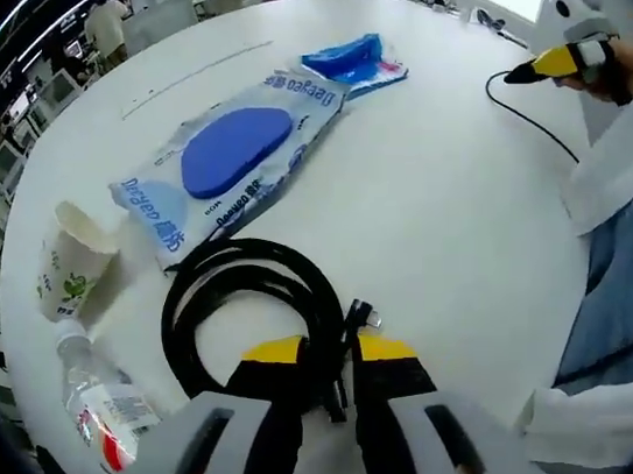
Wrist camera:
> Can you estimate how far the blue packet @ column 357, row 62 is from point column 504, row 358? Reply in plain English.
Close to 33.3 centimetres.
> Can you estimate how far point column 363, row 188 is from the long wipes pack @ column 229, row 161? Reply in plain English.
Close to 10.4 centimetres.
> Can you estimate how far point column 449, row 322 is from the big white table @ column 450, row 207? Reply in plain English.
Close to 8.4 centimetres.
> Can you estimate how far point column 370, row 127 is from point column 366, row 338? Reply in plain English.
Close to 18.0 centimetres.
> Can you estimate how far point column 436, row 290 is from point column 419, row 83? Reply in plain English.
Close to 26.2 centimetres.
> Depth reading at the big white table @ column 450, row 207? Reply in plain English.
It's roughly 16.3 centimetres from the lens.
> what is distance of the blue packet @ column 357, row 62 to the camera
Reply in plain English.
The depth is 24.4 centimetres.
